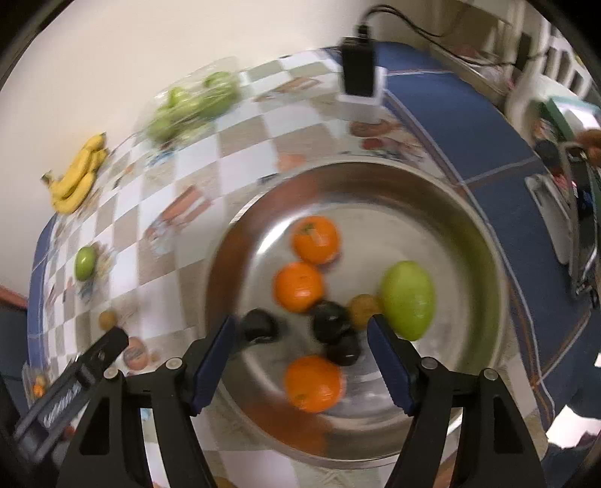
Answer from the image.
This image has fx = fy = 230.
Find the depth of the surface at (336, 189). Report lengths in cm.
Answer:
Approx. 19.0 cm.
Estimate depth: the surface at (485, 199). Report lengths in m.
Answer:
Approx. 0.170 m.
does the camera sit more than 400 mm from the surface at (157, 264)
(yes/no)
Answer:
No.
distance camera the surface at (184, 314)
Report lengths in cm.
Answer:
Approx. 19.6 cm.
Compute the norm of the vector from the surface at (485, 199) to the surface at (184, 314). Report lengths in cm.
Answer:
Approx. 31.8 cm.
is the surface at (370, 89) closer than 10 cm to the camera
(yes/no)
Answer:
No.
